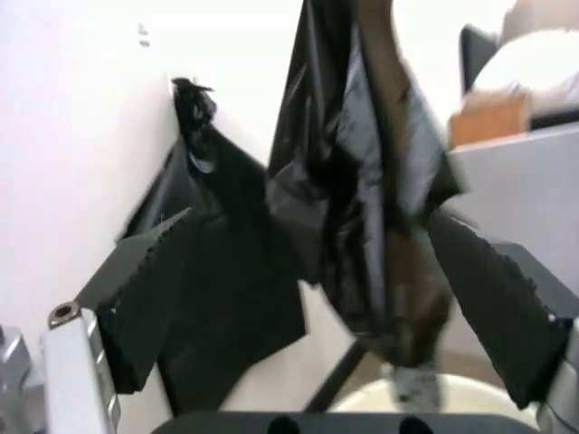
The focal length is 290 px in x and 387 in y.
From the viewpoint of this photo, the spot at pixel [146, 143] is 444 millimeters away.
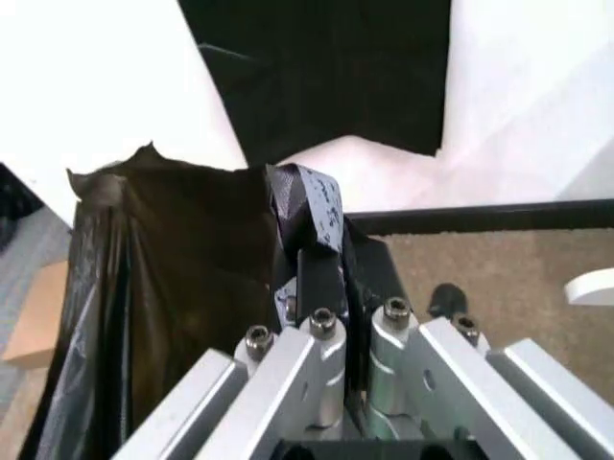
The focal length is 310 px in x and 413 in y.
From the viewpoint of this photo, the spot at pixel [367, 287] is 99 millimeters away.
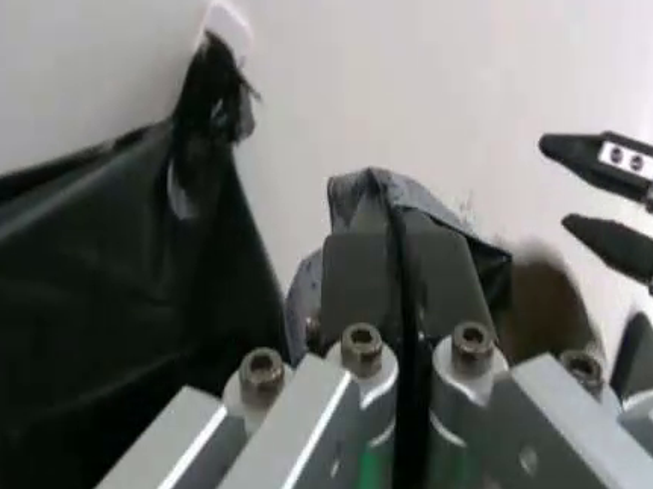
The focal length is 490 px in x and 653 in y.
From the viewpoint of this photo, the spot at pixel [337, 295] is 104 millimeters away.
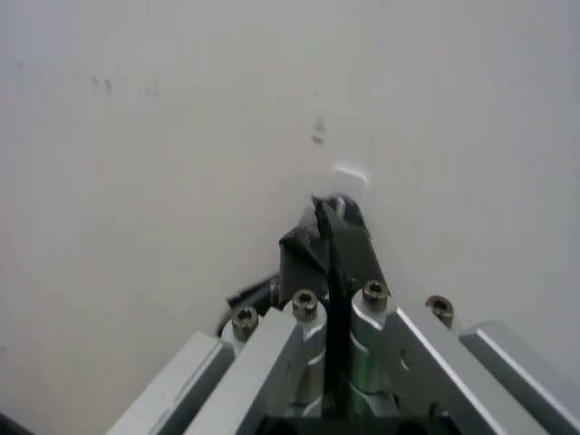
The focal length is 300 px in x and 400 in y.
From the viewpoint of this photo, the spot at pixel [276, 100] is 422 millimeters away.
